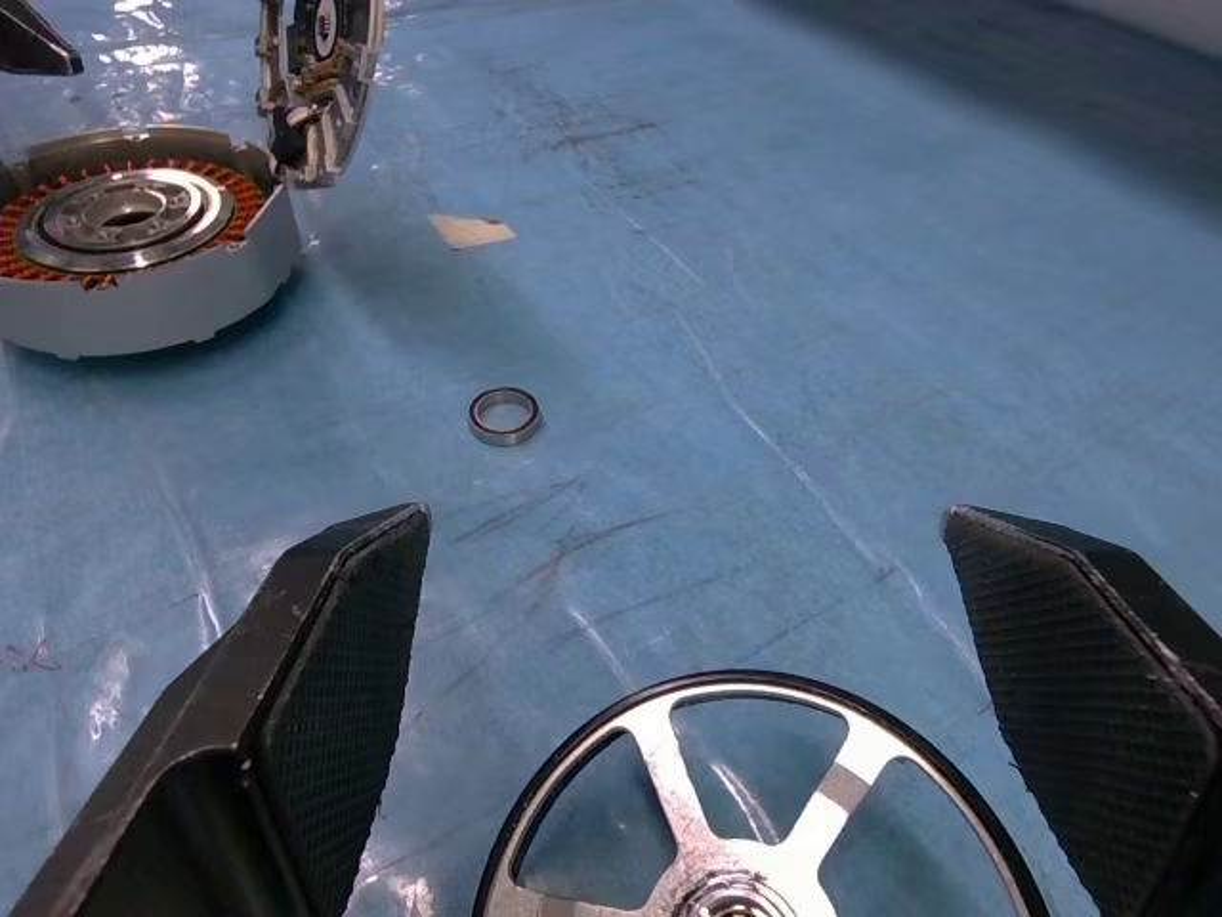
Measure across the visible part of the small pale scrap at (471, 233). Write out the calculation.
Physical span ≈ 2.9 cm
Edges: (436, 230), (514, 237)
Span in pixels = √((514 - 436)² + (237 - 230)²) = 78 px
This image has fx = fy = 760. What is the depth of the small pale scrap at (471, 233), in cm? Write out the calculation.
Distance = focal length · physical span / span in pixels = 760 · 2.9 / 78 = 28.3 cm
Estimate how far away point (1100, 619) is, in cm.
7.1
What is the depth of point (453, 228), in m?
0.278
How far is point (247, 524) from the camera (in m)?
0.186
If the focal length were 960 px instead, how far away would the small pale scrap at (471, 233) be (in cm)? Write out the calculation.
Distance = focal length · physical span / span in pixels = 960 · 2.9 / 78 = 35.7 cm
